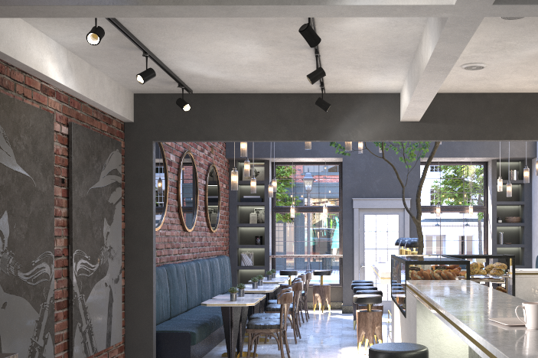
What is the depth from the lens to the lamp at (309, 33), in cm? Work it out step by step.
Edge pixels: (304, 24), (315, 47)
True size across the view: about 16.7 cm
Apparent size = sqrt((315 - 304)^2 + (47 - 24)^2) = 25 px
Focal length: about 680 px
Depth = focal length * true size / apparent size = 680 * 16.7 / 25 = 454.2 cm
